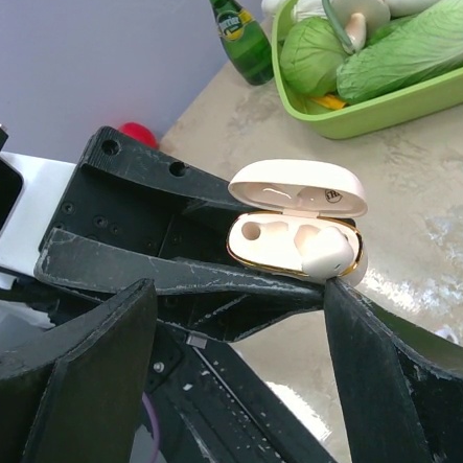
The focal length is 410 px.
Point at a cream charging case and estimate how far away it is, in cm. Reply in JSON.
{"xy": [302, 194], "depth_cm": 15.3}
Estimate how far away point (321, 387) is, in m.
0.448
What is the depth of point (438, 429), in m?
0.062
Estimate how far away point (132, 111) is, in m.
0.735
